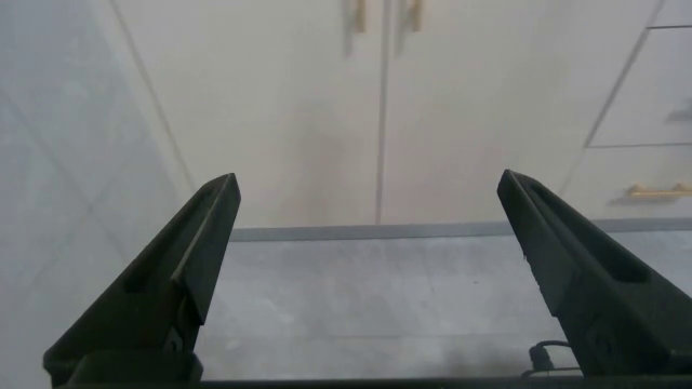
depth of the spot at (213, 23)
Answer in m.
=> It's about 0.520 m away.
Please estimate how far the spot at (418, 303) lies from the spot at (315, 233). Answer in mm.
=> Estimated: 308 mm.
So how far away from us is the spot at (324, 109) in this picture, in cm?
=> Estimated at 61.5 cm.
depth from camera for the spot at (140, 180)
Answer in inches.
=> About 24.6 in from the camera.
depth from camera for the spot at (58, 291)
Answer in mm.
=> The spot at (58, 291) sits about 449 mm away.
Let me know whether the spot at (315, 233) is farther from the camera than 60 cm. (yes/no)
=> yes
